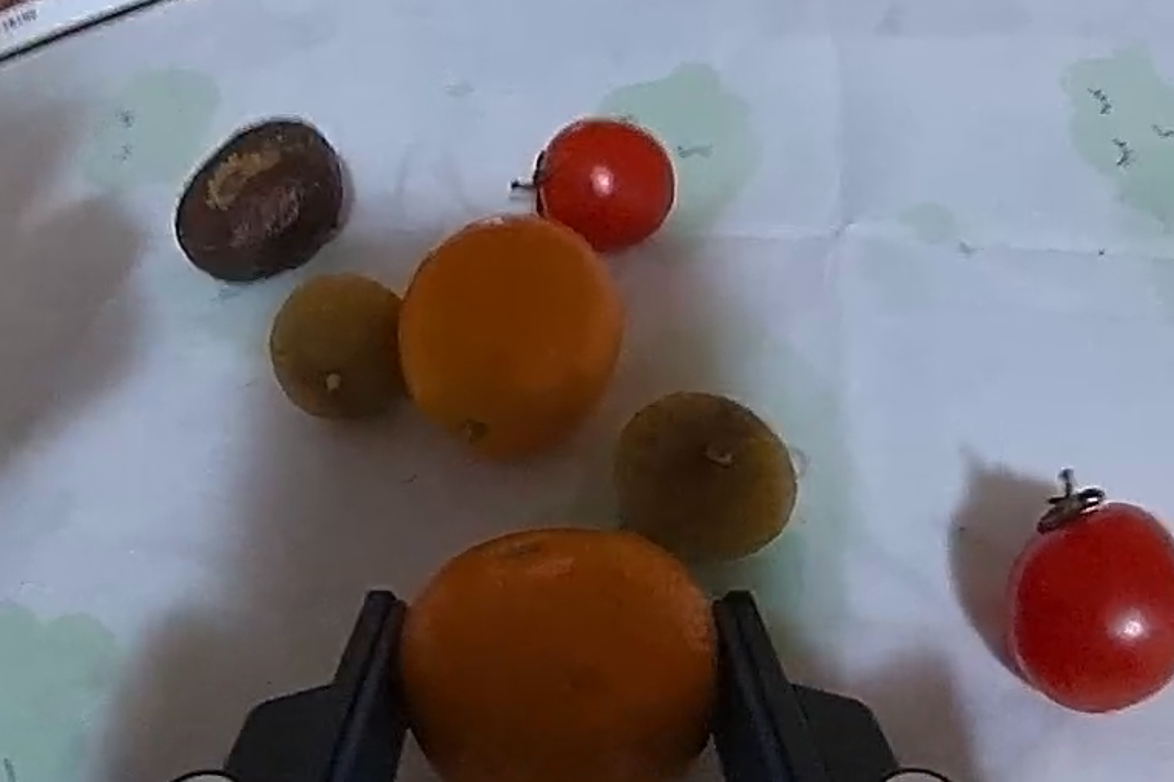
Query: If the red tomato at x=1097, y=586 is dragged toward the orange fruit at x=557, y=656, which side of the red tomato at x=1097, y=586 leads, right or left?
Result: Left.
Query: With the photo rotated by one half turn, is the red tomato at x=1097, y=586 to the right or left of the brownish fruit at x=702, y=475?
Result: Left.
